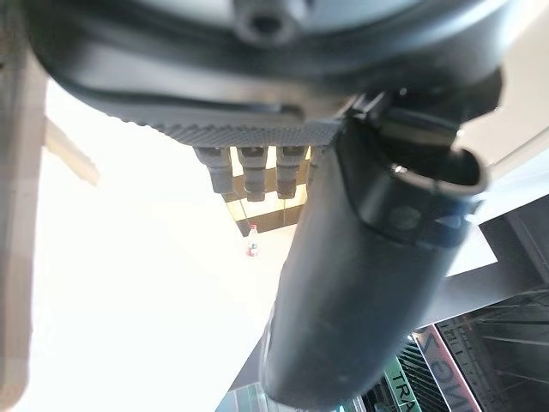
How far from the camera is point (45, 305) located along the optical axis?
147 millimetres

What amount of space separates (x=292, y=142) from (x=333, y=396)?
0.271 ft

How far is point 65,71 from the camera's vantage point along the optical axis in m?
0.047

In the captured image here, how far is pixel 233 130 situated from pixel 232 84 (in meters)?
0.027

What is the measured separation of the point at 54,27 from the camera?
0.135 ft

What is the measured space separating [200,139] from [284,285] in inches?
2.02

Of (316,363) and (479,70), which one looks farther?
(316,363)

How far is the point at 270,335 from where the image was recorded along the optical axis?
0.089m

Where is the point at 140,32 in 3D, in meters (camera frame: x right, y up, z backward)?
(-0.023, 0.029, -0.041)

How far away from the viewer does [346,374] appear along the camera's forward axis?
0.252ft

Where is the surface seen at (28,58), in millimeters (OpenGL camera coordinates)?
(-169, 103, -166)

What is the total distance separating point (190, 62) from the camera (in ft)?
0.148

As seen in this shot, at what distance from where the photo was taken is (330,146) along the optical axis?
0.200 feet

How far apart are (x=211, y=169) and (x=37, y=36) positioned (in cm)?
8.3

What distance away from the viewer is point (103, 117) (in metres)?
0.263

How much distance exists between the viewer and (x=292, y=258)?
0.242ft

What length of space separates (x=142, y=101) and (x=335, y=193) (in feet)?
0.146

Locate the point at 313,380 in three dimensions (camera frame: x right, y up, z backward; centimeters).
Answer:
(0.9, -5.1, -8.2)

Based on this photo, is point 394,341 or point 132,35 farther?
point 394,341
